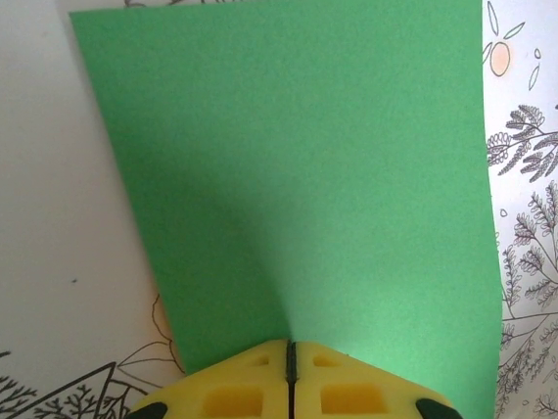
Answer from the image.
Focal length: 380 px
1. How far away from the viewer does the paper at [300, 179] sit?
8.5 centimetres
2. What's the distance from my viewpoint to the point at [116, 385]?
7.5 centimetres
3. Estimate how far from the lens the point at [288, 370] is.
7.3 centimetres
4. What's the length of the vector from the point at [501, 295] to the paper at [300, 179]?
9.9 centimetres
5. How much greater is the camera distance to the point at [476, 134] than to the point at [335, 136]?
2.4 centimetres
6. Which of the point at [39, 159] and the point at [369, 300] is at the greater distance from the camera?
The point at [369, 300]
